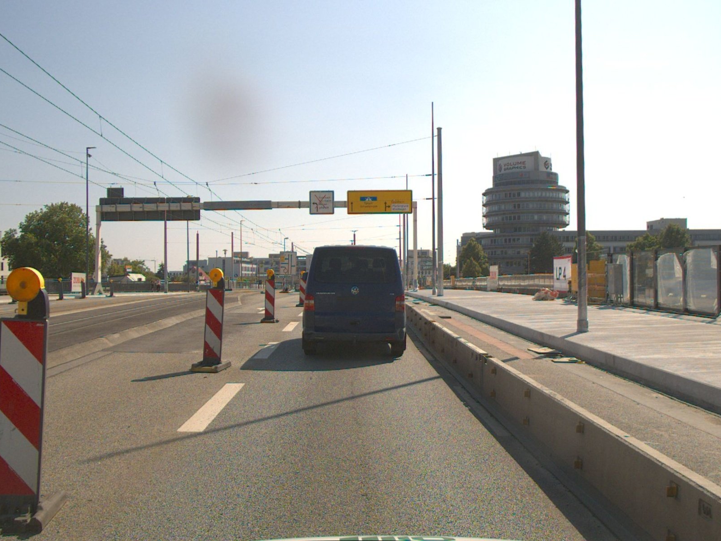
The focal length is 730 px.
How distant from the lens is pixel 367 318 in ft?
40.4

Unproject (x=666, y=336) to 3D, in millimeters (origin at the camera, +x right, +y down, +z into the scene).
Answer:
(6065, 1253, 14440)

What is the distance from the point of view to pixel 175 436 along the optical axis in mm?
6792

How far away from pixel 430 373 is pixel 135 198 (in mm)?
59831

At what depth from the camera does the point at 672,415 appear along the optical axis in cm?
790

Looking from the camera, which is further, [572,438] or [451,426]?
[451,426]

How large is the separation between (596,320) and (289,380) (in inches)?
443

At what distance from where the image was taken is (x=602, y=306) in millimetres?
24536

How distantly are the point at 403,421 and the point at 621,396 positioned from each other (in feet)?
10.5

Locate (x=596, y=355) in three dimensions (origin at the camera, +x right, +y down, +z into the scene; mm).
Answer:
(4301, 1465, 13267)

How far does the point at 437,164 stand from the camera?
43.9 meters

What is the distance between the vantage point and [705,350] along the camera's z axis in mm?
12111

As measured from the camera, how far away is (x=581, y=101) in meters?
16.4

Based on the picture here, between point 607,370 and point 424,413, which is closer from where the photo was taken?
point 424,413

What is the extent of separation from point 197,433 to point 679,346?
9.19m

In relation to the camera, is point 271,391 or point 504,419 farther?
point 271,391

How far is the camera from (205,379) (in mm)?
10242

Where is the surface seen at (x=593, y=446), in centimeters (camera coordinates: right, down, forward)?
(162, 116, 507)

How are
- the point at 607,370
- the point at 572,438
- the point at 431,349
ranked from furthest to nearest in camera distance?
the point at 431,349 → the point at 607,370 → the point at 572,438

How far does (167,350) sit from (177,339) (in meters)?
1.96

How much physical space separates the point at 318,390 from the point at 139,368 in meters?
3.35

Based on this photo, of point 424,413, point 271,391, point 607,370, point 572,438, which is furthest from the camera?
point 607,370

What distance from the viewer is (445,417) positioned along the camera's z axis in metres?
7.70
